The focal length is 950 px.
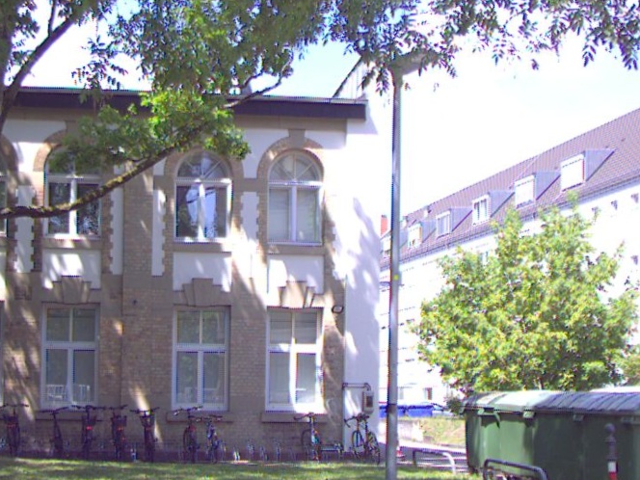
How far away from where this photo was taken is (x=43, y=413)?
65.2 feet

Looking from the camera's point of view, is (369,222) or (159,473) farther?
(369,222)

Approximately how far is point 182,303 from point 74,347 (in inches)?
104

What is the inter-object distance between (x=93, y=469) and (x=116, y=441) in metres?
5.58

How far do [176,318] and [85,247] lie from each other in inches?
104

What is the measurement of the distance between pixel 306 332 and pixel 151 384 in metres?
3.88

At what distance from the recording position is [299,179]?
2217cm

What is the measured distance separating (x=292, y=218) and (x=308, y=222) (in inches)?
15.2

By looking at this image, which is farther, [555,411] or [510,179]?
[510,179]

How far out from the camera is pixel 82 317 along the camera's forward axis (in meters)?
21.1

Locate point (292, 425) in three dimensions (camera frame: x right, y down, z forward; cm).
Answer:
(-62, 396, 2108)

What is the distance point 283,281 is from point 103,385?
458 centimetres

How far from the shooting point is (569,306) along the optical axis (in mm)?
34807

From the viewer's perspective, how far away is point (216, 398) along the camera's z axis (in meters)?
21.0

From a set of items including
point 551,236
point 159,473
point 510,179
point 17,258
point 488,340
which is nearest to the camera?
point 159,473

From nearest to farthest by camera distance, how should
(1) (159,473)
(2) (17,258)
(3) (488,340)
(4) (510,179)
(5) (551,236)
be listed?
(1) (159,473) < (2) (17,258) < (3) (488,340) < (5) (551,236) < (4) (510,179)

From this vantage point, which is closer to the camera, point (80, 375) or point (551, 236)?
point (80, 375)

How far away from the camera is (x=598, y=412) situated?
465 inches

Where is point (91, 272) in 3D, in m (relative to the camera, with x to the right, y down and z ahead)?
(-5.06, 0.63, 20.59)

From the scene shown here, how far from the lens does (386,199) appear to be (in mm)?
10052

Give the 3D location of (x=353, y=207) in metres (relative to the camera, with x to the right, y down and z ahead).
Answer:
(0.69, -0.68, 21.97)

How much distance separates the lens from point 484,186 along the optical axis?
69.5 meters

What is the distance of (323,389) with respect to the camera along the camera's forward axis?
2138 centimetres
